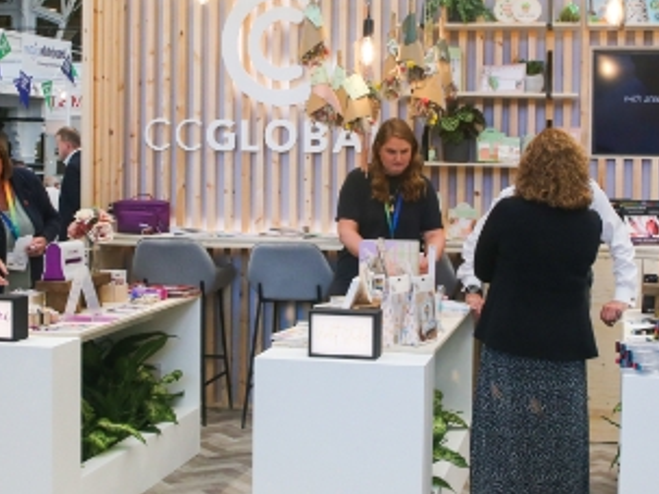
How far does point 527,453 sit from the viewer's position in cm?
414

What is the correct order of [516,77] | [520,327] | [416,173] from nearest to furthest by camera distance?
[520,327], [416,173], [516,77]

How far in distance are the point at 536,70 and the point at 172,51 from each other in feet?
7.15

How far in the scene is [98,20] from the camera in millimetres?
7218

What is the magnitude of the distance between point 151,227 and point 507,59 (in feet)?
7.26

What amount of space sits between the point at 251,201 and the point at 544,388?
3459 millimetres

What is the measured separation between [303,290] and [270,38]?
166cm

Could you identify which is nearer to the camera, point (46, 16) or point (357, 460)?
point (357, 460)

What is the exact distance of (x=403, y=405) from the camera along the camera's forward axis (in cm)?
411

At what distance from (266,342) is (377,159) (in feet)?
6.57

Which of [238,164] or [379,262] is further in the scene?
[238,164]

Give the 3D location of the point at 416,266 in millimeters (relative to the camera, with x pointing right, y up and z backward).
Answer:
(324, -72, -4579)

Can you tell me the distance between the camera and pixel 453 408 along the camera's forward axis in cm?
585

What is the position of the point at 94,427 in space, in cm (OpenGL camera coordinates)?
(-98, -75, -519)

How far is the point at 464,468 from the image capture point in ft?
17.4

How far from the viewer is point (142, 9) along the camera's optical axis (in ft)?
24.2

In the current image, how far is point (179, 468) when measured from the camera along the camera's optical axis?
5.83 m

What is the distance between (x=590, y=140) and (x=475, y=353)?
1337 mm

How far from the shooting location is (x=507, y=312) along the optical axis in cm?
410

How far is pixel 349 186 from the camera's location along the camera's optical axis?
18.4 ft

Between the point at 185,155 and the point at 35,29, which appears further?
the point at 35,29

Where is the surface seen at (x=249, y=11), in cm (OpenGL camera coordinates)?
(-47, 138, -719)

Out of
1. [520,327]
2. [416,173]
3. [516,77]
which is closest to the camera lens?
[520,327]
